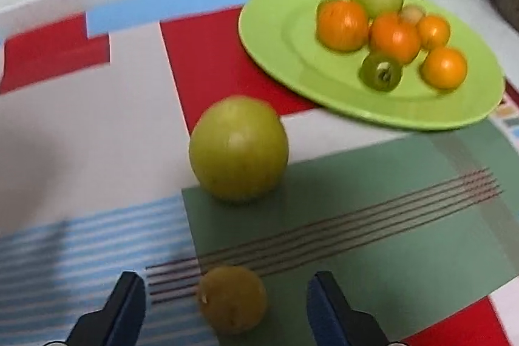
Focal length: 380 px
Operator: Would recording the width of the big green fruit @ (238, 142) in place of the width of the small brownish-yellow round fruit @ (232, 298) underestimate or overestimate the true width of the small brownish-yellow round fruit @ (232, 298)?
Robot: Overestimate.
Operator: With a close-up lens at one fixed working distance, which of the small brownish-yellow round fruit @ (232, 298) or the big green fruit @ (238, 142) would take more scanning to image completely?
Robot: The big green fruit.
Operator: If you read the image row by row starting at the top edge, which of the small brownish-yellow round fruit @ (232, 298) or the big green fruit @ (238, 142) comes up first?
Robot: The big green fruit.
